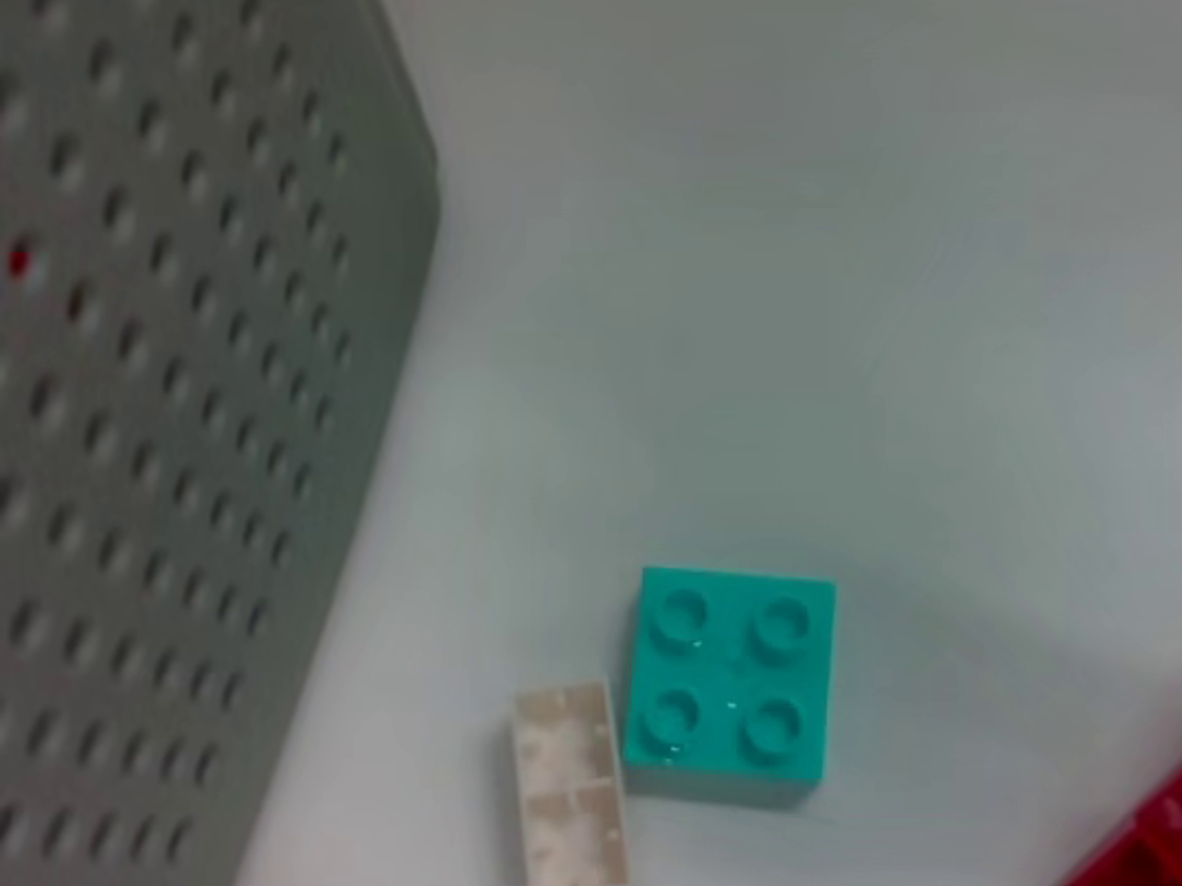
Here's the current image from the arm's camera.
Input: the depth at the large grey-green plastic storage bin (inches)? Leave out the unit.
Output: 6
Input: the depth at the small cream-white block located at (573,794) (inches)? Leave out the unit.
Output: 8
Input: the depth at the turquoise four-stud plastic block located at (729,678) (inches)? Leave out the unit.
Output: 8
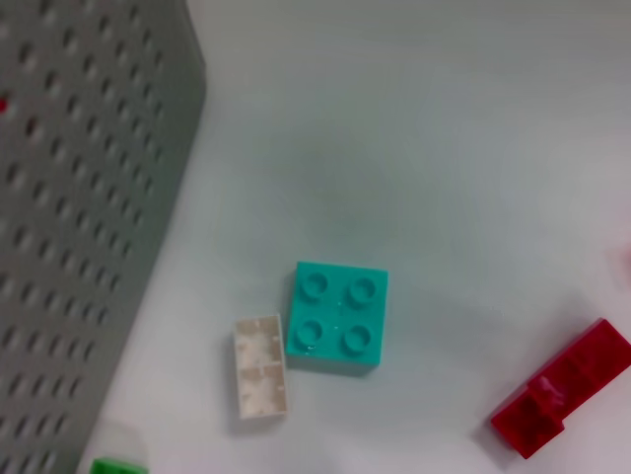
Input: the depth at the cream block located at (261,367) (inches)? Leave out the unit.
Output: 8
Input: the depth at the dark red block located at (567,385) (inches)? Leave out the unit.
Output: 7
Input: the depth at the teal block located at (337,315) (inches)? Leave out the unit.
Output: 8
